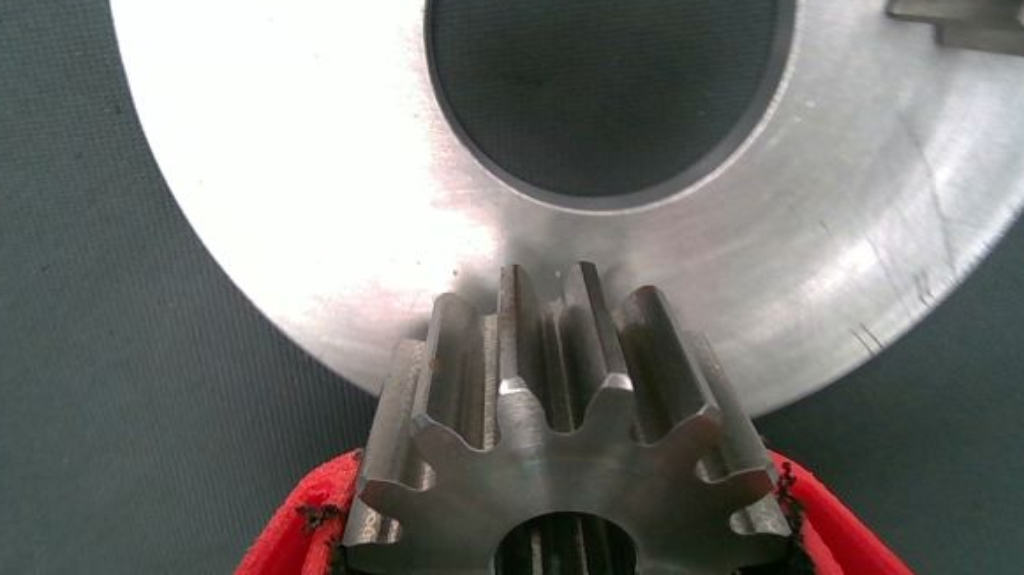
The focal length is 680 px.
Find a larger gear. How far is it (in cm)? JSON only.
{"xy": [564, 500], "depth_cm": 7.2}
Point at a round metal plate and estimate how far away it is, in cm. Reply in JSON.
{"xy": [314, 161], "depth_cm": 9.8}
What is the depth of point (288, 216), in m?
0.101
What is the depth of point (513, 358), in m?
0.071
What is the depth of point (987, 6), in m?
0.071
